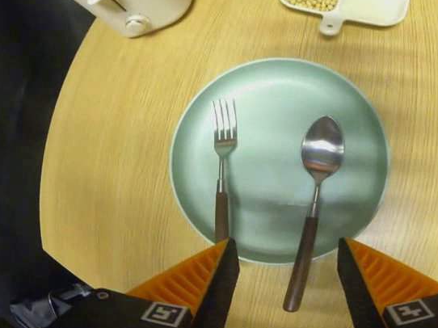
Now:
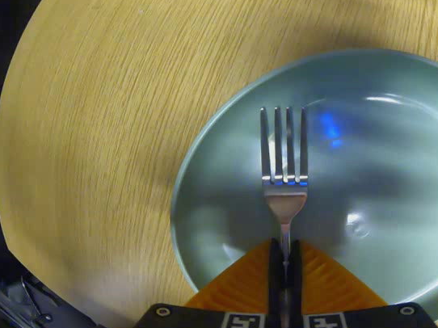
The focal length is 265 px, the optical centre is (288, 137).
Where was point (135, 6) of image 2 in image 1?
[147, 57]
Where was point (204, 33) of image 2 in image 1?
[187, 68]
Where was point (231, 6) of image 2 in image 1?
[199, 52]
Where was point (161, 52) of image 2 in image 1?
[165, 81]
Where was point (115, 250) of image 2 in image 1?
[138, 203]
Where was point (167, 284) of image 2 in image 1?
[170, 221]
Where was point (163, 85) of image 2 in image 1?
[168, 97]
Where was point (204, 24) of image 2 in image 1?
[187, 64]
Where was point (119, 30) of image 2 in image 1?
[140, 72]
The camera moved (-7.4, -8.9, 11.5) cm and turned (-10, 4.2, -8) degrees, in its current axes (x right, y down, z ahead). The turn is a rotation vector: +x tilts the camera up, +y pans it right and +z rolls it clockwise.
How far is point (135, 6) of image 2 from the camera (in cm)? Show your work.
Same point in image 1: (147, 57)
Lens distortion: too large to triangulate
Depth by eye ≈ 16.5 cm
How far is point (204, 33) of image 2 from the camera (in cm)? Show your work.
Same point in image 1: (187, 68)
Lens distortion: too large to triangulate
Depth by eye ≈ 16.1 cm
